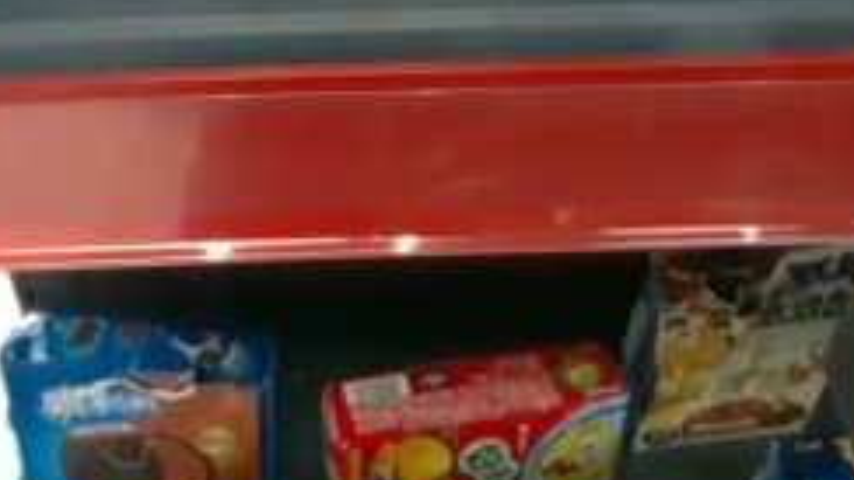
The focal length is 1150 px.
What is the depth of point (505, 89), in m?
0.238
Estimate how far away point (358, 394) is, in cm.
58.1
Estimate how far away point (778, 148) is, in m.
0.244
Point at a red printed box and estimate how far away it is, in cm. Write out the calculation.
Position in the image: (474, 436)
Endpoints: (326, 458), (621, 419)
Apparent span = sqrt((621 - 326)**2 + (458 - 419)**2) = 298 px
Physical span ~ 15.2 cm
Depth = focal length * physical span / apparent span = 1150 * 15.2 / 298 = 58.7 cm
